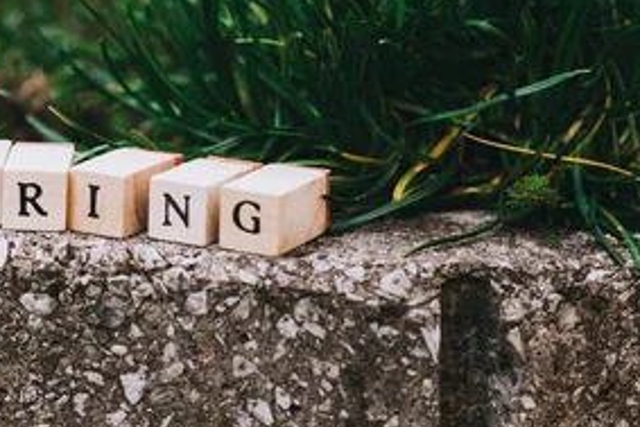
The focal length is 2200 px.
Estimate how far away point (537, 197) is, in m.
0.555
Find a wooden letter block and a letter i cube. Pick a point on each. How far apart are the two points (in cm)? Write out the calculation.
Wooden letter block: pixel (191, 199), depth ≈ 54.4 cm
Letter i cube: pixel (116, 190), depth ≈ 55.0 cm
Gap across the image ≈ 1.9 cm
Depth gap = 55.0 - 54.4 = 0.6 cm
Total distance = √(gap across the image² + depth gap²) = √(1.9² + 0.6²) = 2.0 cm
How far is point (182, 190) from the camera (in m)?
0.545
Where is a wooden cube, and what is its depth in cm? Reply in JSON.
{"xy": [274, 208], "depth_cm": 53.5}
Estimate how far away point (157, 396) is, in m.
0.540
